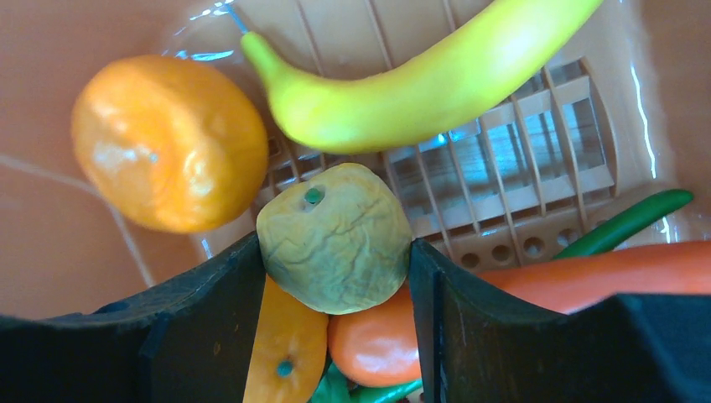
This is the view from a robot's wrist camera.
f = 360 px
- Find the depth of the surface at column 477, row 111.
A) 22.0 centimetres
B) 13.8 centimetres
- B
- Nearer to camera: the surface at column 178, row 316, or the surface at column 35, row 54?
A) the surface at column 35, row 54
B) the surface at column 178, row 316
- B
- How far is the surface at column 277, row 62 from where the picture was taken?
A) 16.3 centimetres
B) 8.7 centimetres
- A
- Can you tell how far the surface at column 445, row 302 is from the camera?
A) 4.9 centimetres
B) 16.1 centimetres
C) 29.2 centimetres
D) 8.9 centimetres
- D
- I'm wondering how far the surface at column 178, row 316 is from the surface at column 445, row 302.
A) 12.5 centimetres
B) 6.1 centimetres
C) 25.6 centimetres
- B
